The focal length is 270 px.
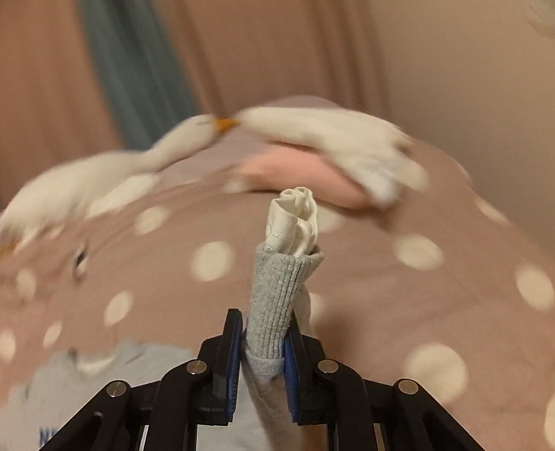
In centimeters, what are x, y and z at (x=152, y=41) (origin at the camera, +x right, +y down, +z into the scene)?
(-50.5, -79.9, 83.1)

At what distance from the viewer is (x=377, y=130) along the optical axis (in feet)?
1.36

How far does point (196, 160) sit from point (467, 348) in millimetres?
794

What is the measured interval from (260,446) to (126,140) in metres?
1.25

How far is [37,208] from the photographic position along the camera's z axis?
501mm

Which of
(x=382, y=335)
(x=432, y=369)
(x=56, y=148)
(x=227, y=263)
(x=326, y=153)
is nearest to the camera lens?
(x=432, y=369)

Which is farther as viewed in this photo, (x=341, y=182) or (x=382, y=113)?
(x=382, y=113)

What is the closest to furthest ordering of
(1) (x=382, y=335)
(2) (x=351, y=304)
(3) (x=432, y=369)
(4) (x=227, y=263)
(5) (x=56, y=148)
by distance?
1. (3) (x=432, y=369)
2. (1) (x=382, y=335)
3. (2) (x=351, y=304)
4. (4) (x=227, y=263)
5. (5) (x=56, y=148)

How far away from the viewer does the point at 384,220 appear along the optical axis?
1.361 ft

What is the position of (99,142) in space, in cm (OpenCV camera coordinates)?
(-83.3, -41.6, 100.8)

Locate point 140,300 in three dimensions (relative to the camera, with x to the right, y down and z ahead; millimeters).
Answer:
(-238, 128, 402)

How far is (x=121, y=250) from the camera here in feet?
1.51

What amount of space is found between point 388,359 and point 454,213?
0.29 m

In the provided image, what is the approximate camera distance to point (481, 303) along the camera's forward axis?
0.807 ft

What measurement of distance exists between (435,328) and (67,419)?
517mm

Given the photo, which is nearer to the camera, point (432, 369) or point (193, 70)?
point (432, 369)

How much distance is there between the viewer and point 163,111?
1.02 meters

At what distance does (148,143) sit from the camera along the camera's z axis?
42.42 inches

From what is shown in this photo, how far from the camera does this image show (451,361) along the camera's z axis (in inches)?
8.17

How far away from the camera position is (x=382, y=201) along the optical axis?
0.35 meters

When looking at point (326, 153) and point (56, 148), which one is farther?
point (56, 148)

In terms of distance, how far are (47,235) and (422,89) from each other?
1.37 meters

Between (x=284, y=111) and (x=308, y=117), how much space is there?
5.0 centimetres
